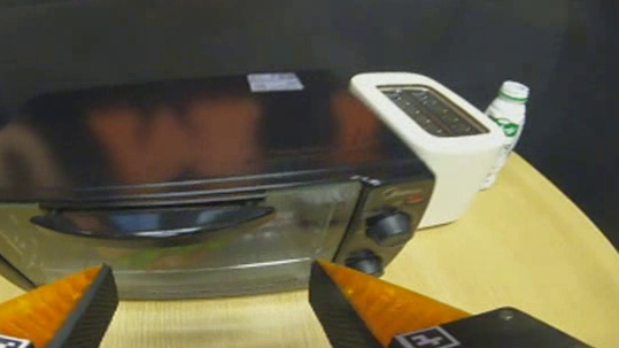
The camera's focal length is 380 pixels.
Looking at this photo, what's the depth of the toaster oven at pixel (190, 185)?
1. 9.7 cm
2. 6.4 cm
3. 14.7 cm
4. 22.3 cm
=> 4. 22.3 cm
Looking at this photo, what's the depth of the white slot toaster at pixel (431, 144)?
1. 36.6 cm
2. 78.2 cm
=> 1. 36.6 cm
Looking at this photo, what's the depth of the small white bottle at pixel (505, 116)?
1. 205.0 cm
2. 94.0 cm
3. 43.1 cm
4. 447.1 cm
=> 3. 43.1 cm
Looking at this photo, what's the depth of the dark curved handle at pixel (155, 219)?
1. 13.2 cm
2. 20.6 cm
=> 2. 20.6 cm
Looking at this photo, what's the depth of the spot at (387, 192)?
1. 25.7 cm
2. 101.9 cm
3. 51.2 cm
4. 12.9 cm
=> 1. 25.7 cm
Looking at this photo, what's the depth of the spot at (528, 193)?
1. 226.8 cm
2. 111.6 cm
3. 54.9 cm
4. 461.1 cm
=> 3. 54.9 cm
